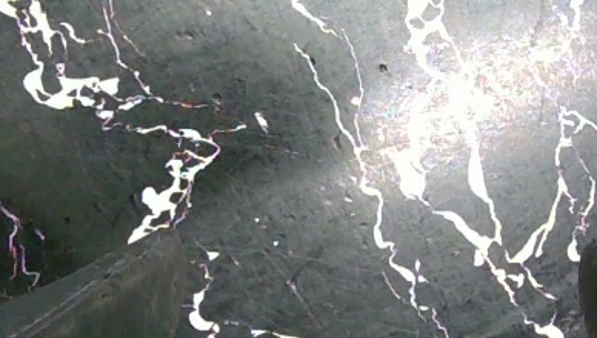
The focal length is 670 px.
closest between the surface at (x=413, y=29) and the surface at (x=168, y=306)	The surface at (x=168, y=306)
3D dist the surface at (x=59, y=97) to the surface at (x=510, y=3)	17.3 cm
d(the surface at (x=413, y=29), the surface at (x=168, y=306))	15.5 cm
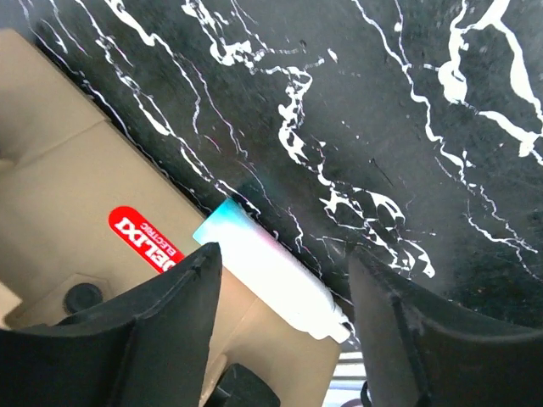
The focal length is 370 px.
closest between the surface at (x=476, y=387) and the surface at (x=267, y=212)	The surface at (x=476, y=387)
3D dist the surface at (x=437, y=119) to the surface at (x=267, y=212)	15.5 cm
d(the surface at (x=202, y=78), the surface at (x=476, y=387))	24.3 cm
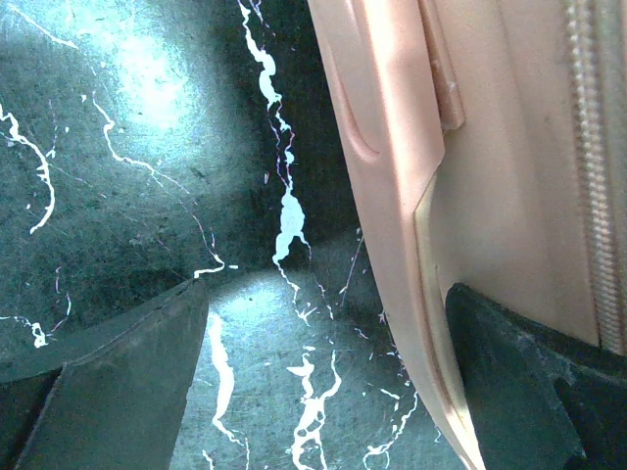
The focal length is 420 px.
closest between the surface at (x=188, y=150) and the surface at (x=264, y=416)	The surface at (x=188, y=150)
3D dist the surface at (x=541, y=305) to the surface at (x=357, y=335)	11.5 cm
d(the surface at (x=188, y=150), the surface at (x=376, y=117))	7.5 cm
